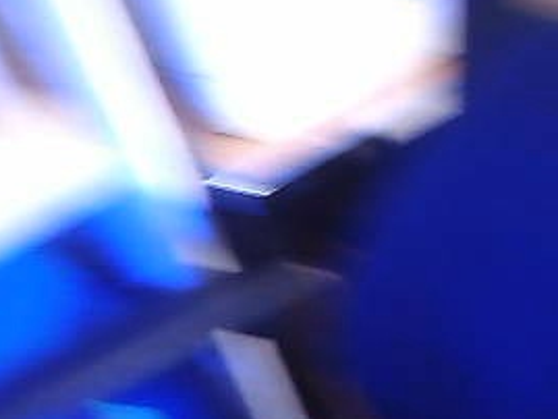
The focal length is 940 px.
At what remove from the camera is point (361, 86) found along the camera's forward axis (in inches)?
28.66

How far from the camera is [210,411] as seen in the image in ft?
2.35

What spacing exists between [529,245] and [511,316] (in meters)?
0.05

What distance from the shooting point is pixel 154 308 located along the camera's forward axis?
0.65 metres

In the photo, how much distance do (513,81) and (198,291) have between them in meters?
0.30

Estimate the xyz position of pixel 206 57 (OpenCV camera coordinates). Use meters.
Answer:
(-0.051, -0.108, 0.676)

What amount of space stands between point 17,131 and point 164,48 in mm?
138

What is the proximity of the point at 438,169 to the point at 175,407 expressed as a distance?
0.33 meters

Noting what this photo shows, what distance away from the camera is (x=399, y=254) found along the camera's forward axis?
52.4 cm

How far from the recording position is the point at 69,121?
2.412ft

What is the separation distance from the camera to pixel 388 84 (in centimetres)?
71.8

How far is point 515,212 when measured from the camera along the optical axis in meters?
0.44

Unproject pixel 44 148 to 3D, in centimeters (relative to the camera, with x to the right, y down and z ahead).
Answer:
(-16.6, -4.4, 70.6)

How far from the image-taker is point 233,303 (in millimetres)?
638

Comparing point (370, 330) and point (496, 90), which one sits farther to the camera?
point (370, 330)

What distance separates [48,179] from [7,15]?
0.533 ft

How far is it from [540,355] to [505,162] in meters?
0.10

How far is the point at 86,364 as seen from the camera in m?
0.63

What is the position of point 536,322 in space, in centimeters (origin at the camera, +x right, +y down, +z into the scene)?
(12.6, 5.6, 45.2)
